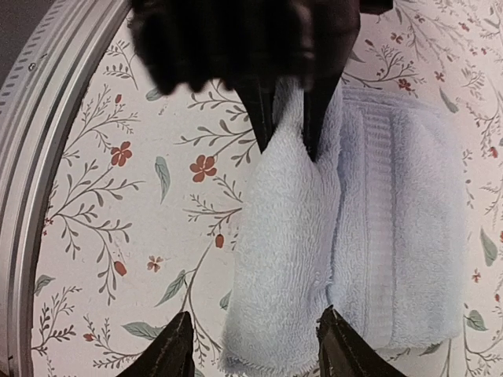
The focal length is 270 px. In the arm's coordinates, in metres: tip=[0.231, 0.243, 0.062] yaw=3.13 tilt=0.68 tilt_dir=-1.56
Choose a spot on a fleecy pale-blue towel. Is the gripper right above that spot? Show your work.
Fleecy pale-blue towel: pixel (383, 186)
Going straight down, the gripper lands at: (257, 313)
Offset right in the image: about 0.084 m
Offset up in the image: about 0.065 m
Image right, in the arm's axes = (cos(yaw), sin(yaw)) = (cos(3.13), sin(3.13)) = (-1.000, 0.012)
Image up, in the arm's axes = (-sin(yaw), cos(yaw)) = (-0.012, -1.000)
Move = offset right * image right + offset up * image up = 0.084 * (-1.000, 0.012) + 0.065 * (-0.012, -1.000) = (-0.085, -0.064) m
Goal = tip + move = (0.231, 0.243) + (-0.085, -0.064) = (0.146, 0.179) m
Distance to move = sqrt((-0.085)^2 + (-0.064)^2) = 0.106 m
Lined up (within 0.02 m)? 0.106 >= 0.02, so no
